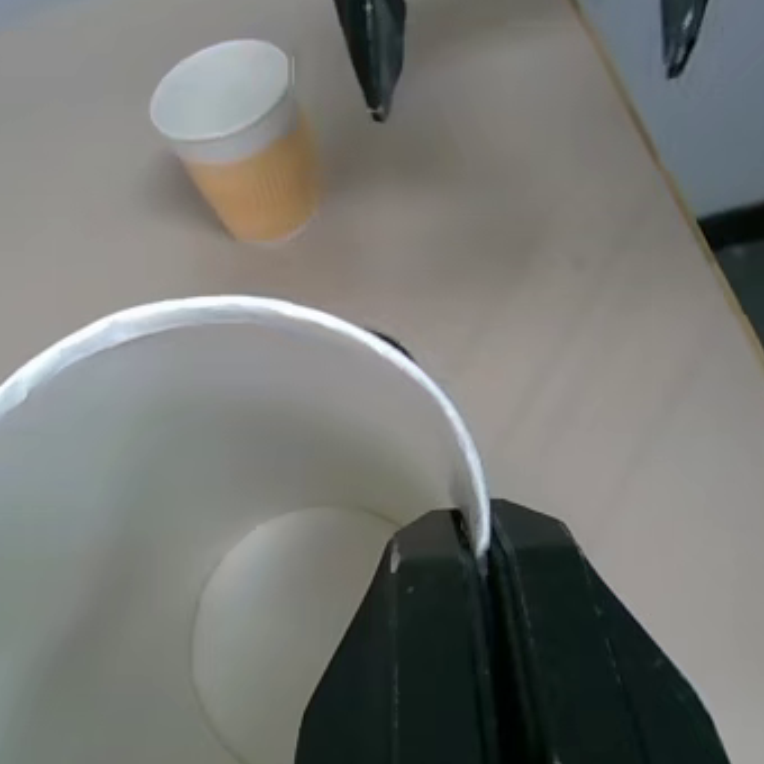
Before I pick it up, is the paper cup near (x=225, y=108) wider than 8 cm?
Nope

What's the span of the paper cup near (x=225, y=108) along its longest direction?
Approximately 9.2 cm

